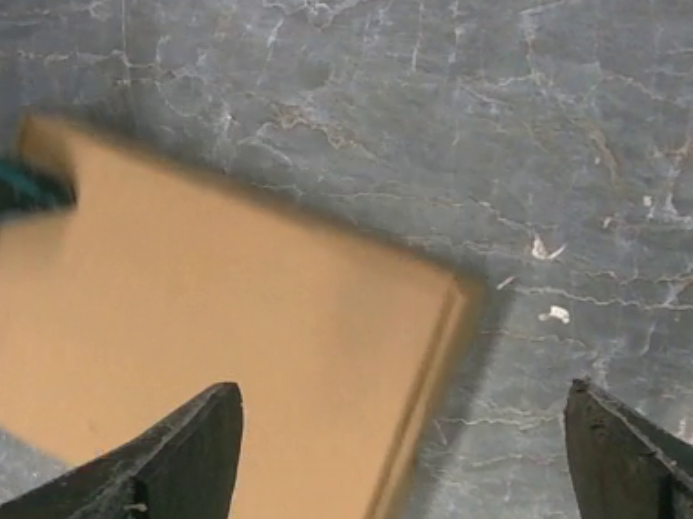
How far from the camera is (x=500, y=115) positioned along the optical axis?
10.65 inches

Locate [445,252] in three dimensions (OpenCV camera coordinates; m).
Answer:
(0.039, -0.003, 0.276)

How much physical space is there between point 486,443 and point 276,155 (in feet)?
0.477

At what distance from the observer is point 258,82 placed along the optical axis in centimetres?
30.9

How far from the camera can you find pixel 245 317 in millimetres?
270

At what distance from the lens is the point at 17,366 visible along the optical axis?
0.312 m

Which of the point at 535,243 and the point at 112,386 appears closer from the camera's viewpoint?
the point at 535,243

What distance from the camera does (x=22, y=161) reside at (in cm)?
30.9

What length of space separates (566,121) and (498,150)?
0.027 m

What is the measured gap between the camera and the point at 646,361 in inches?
9.73

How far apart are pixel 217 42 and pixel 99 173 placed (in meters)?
0.076

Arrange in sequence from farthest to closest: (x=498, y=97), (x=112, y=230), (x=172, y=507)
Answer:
1. (x=112, y=230)
2. (x=498, y=97)
3. (x=172, y=507)

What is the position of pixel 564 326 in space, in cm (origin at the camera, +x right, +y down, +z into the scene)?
(8.1, 2.5, 25.8)

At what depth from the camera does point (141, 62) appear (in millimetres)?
331

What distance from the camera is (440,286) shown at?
0.245m

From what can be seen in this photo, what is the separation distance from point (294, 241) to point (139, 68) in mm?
126

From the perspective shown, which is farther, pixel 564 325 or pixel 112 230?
pixel 112 230

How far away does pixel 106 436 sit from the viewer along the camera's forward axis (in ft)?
0.968

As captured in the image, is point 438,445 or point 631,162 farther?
point 438,445

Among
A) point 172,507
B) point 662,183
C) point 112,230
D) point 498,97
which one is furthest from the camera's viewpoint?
point 112,230

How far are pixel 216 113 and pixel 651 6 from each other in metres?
0.179

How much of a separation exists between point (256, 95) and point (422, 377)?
0.463 feet

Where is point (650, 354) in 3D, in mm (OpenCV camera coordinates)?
(110, 34, 247)
